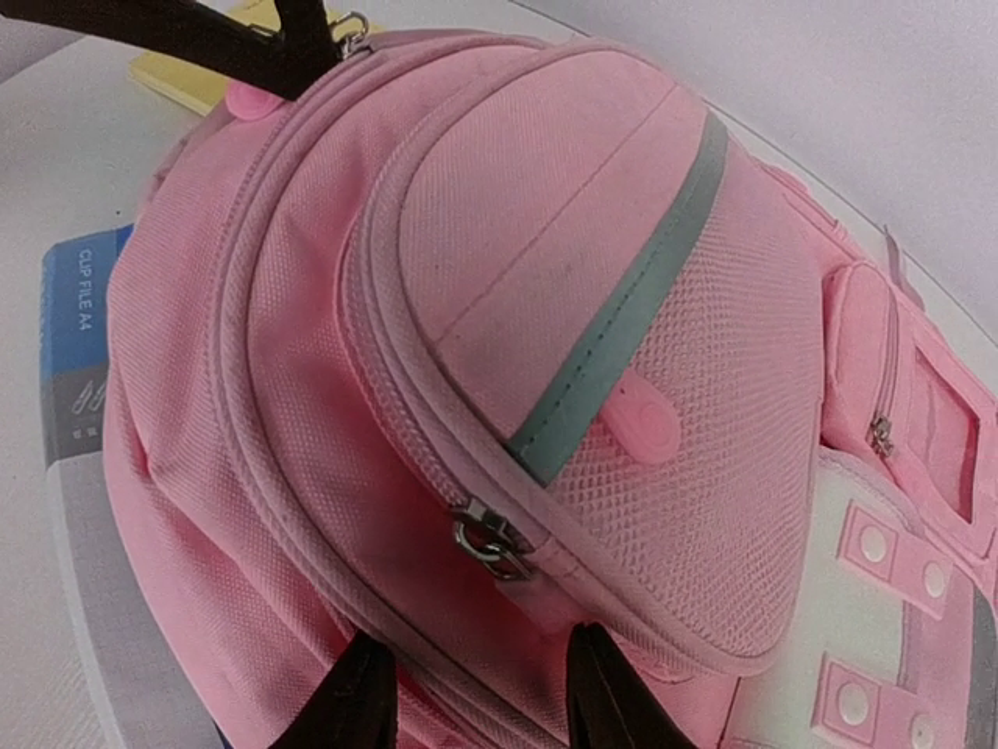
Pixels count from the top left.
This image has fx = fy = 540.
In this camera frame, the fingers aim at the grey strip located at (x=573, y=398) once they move up.
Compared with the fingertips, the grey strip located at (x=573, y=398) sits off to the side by 1.2 cm to the right.
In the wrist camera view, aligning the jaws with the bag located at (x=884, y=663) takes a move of 12.3 cm to the right and 4.7 cm down.
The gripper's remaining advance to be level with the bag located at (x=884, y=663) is 0.5 cm.
